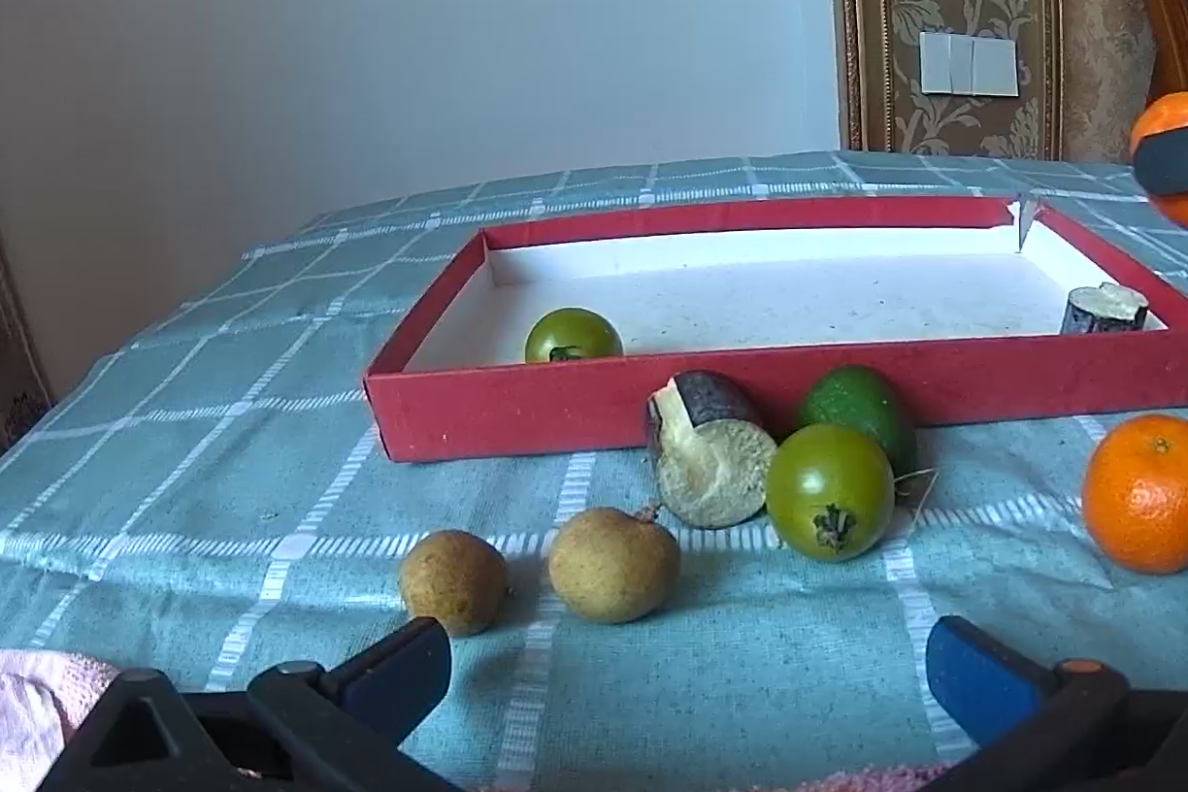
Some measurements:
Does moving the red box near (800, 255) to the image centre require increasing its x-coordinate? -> No.
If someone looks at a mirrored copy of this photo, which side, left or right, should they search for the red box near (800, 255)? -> Left.
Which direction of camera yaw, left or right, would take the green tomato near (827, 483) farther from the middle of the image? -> Left.
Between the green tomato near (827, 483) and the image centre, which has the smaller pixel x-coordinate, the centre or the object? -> The centre.
